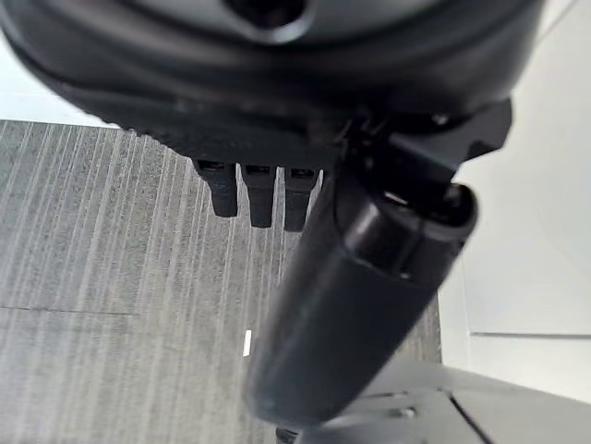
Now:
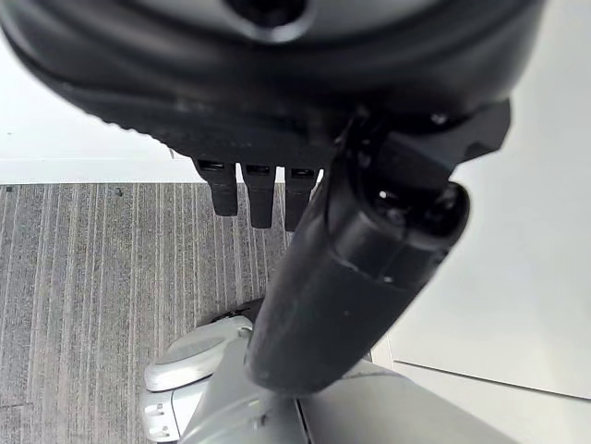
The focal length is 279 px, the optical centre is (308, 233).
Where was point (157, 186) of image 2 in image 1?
hidden
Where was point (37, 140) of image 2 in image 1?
hidden
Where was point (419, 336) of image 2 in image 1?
[509, 308]
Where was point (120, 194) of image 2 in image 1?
hidden
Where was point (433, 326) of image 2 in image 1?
[531, 294]
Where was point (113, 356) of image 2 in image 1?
[209, 287]
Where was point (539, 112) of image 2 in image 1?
out of view
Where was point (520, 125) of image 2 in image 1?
out of view
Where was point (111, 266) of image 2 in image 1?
hidden
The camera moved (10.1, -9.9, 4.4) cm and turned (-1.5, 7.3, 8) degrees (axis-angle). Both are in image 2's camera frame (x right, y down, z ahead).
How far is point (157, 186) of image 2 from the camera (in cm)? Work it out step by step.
Same point in image 1: hidden, so can't triangulate
Estimated depth: about 63.4 cm
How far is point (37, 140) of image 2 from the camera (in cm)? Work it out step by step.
Same point in image 1: hidden, so can't triangulate
Estimated depth: about 47.4 cm
